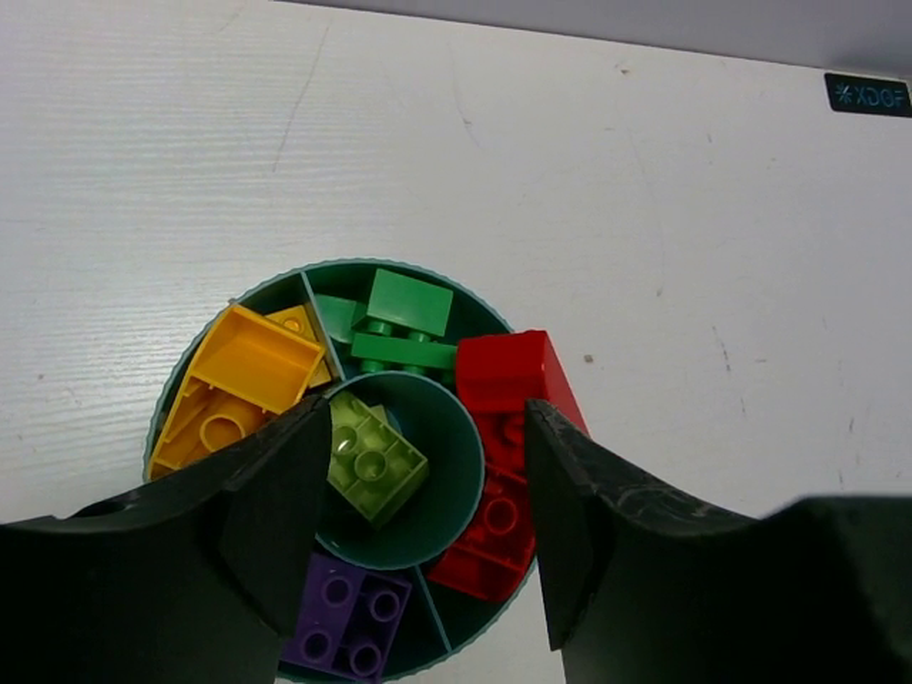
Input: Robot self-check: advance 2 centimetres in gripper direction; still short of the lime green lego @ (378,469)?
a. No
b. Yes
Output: a.
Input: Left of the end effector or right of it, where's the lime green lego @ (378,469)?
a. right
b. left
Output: b.
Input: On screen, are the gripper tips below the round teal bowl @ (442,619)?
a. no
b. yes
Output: a.
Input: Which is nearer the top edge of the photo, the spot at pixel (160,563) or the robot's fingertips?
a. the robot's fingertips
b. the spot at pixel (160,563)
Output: a.
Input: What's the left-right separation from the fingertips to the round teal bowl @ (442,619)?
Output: Right 0.5 centimetres
